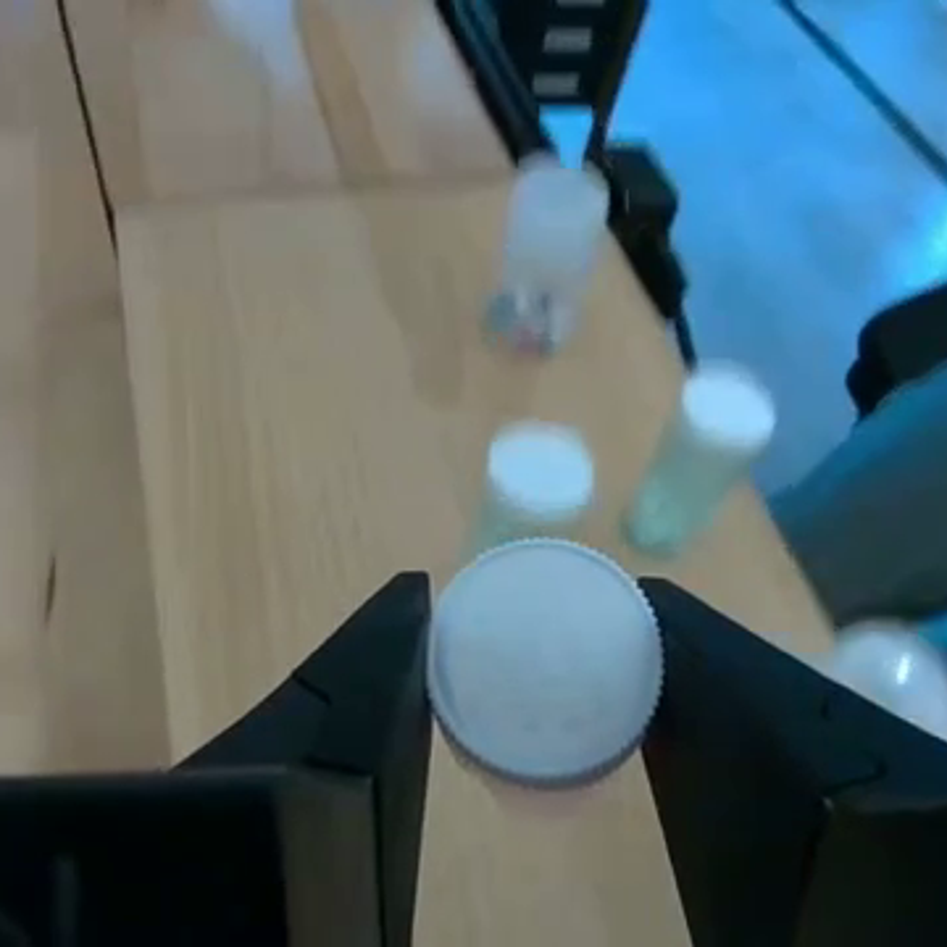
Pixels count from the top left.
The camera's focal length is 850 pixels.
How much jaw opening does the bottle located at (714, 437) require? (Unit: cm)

2.4 centimetres.

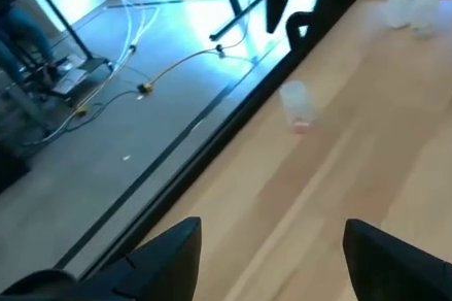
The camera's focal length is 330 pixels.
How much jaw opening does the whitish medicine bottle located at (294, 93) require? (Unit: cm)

3.5 centimetres.

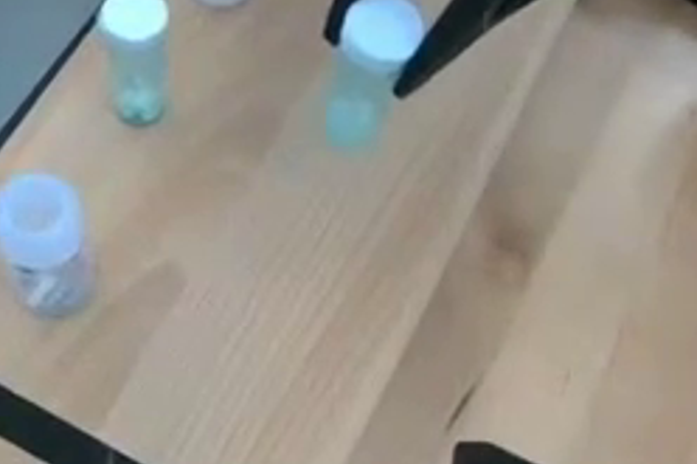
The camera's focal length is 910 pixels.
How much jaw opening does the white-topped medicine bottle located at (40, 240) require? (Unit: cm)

3.1 centimetres.

